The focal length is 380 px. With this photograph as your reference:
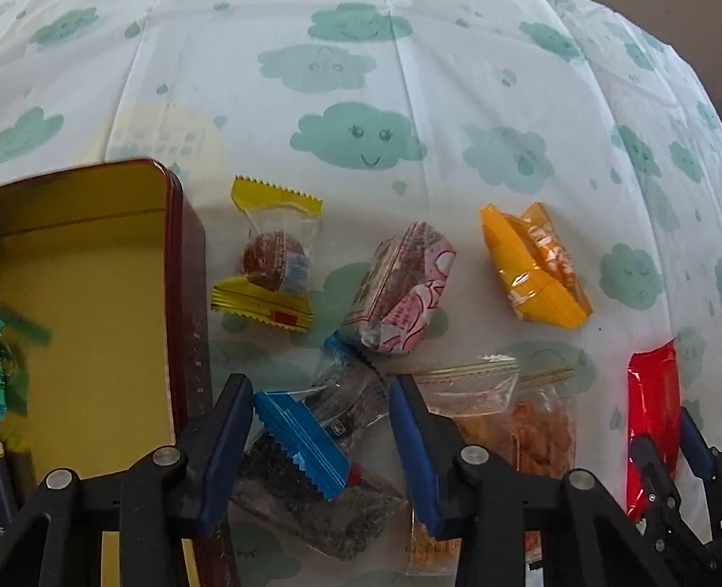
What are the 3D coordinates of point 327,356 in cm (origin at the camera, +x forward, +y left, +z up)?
(15.5, 1.4, -2.6)

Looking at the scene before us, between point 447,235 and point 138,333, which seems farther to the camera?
point 447,235

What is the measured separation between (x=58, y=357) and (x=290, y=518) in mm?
129

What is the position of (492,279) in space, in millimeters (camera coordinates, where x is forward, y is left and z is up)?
(180, -66, 7)

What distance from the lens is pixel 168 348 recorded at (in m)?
0.100

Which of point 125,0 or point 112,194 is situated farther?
point 125,0

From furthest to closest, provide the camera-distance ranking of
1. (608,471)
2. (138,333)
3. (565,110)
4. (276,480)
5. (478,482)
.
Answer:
(565,110) → (608,471) → (138,333) → (276,480) → (478,482)

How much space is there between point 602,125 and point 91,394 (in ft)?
1.219

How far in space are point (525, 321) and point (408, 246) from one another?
7.7 cm

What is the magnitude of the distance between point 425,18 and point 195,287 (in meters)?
0.243

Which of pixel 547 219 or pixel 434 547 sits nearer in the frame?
pixel 434 547

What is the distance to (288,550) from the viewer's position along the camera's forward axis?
13.7 cm

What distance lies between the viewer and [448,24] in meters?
0.221

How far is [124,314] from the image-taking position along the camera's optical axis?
0.145 m

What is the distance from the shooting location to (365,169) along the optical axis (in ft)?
0.590

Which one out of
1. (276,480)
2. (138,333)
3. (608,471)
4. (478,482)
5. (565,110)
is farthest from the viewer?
(565,110)

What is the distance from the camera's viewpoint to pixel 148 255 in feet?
0.498

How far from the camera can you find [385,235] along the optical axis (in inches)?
6.86

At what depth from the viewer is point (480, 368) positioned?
0.492ft

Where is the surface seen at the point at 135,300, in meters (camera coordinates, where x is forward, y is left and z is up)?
(0.147, 0.100, -0.003)

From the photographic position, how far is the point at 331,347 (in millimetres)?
155

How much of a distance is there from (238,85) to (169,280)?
13.5 cm

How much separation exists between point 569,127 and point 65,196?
0.300m
